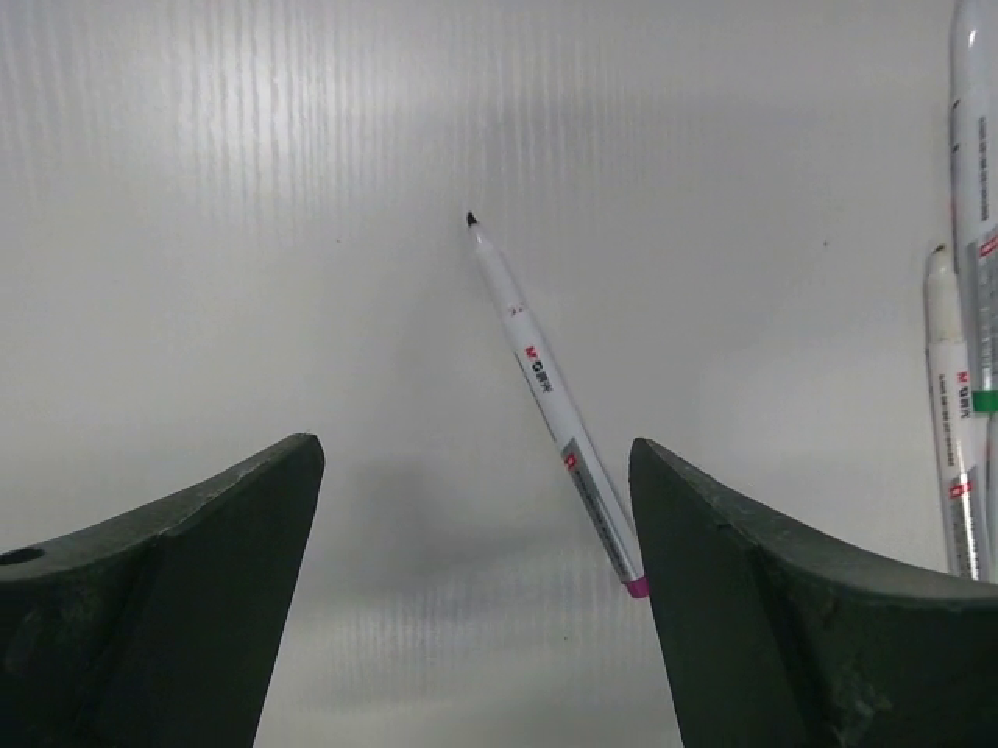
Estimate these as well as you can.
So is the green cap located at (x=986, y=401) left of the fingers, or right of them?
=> right
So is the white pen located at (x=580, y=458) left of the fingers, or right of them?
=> right
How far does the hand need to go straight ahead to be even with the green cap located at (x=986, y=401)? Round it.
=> 4 cm
